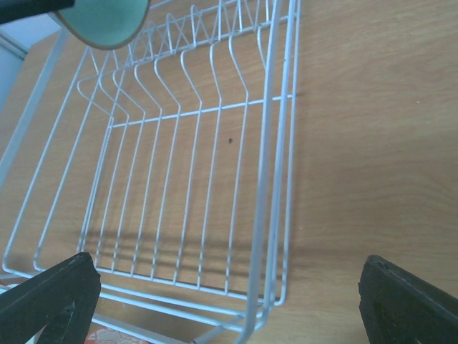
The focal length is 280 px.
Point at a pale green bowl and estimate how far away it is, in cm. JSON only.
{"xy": [105, 24], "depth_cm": 21.4}
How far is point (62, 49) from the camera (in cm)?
60.8
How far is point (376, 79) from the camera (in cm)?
26.4
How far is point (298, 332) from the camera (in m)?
0.215
